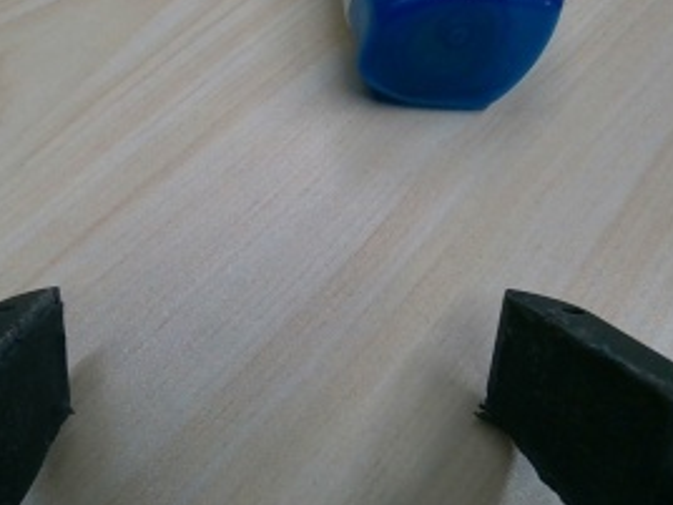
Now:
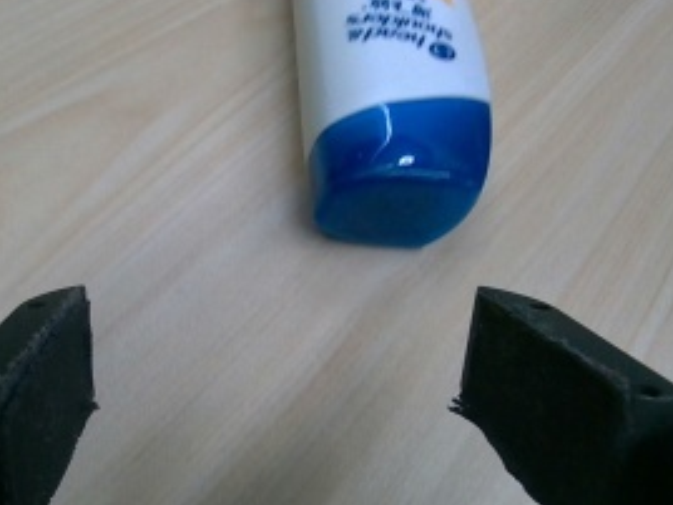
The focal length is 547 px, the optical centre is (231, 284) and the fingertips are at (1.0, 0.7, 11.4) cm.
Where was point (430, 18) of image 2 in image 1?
out of view
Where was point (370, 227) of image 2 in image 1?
[424, 77]
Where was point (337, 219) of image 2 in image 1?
[386, 68]
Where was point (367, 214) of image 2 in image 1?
[421, 58]
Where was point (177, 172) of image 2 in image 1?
[201, 44]
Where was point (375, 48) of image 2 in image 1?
out of view
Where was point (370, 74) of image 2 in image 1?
out of view
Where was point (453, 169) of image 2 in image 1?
out of view
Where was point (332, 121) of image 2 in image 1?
out of view
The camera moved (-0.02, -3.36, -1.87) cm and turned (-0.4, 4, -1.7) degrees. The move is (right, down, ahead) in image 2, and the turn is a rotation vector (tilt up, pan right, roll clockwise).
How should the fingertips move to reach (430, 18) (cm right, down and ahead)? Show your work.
Same point in image 1: out of view, so can't triangulate
Depth ≈ 15.8 cm
Right of the camera = (x - centre x) · depth / focal length = (430 - 231) · 15.8 / 547 = 5.7 cm
Down from the camera = (y - centre y) · depth / focal length = (18 - 284) · 15.8 / 547 = -7.7 cm
From the fingertips = (right, down, depth) - fingertips = (5.7, -7.7, 15.8) - (1.0, 0.7, 11.4) = (4.7, -8.4, 4.4) cm
If I closed now, would that point be between the fingertips? no
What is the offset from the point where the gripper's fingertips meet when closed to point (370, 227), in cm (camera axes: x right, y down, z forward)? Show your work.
Same point in image 1: (424, 77)
Lens distortion: small
With the camera's turn undone = (424, 77) rotated by (0.4, -4, 1.7) degrees = (388, 82)
Disparity in y = 82 - 227 = -145 px
Pixels from centre = 82 - 284 = -202 px
Depth = (focal length · move down - pixels from centre · move ahead) / disparity = (547 · (-3.36) - (-202) · (-1.87)) / (-145) = (-1837.92 - 377.74) / (-145) = -2215.66 / (-145) = 15.3 cm
Right of the camera = (x - centre x) · depth / focal length = (370 - 231) · 15.3 / 547 = 3.9 cm
Down from the camera = (y - centre y) · depth / focal length = (227 - 284) · 15.3 / 547 = -1.6 cm
From the fingertips = (right, down, depth) - fingertips = (3.9, -1.6, 15.3) - (1.0, 0.7, 11.4) = (2.9, -2.3, 3.9) cm
If I closed now, would that point be between the fingertips? no
